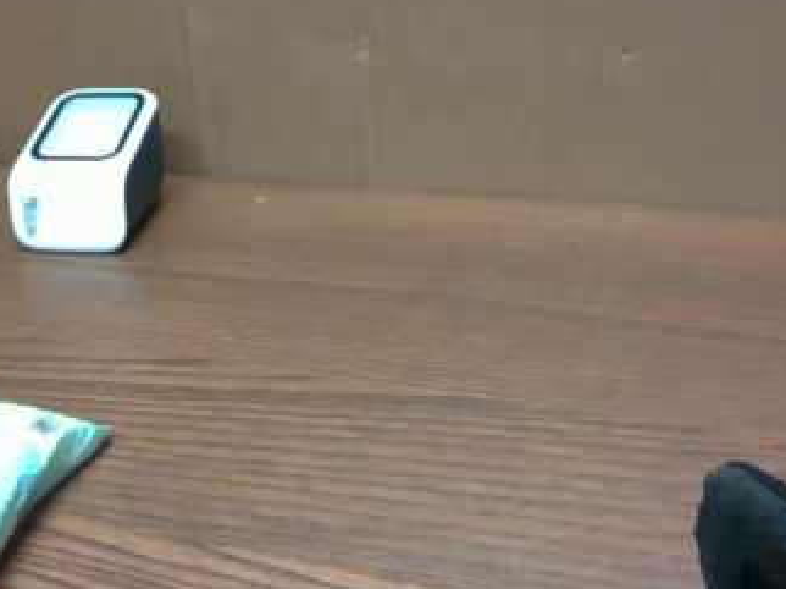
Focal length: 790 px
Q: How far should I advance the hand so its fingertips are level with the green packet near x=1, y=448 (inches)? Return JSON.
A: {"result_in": 7.8}
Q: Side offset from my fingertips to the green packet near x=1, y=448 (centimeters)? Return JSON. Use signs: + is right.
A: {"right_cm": -14.2}
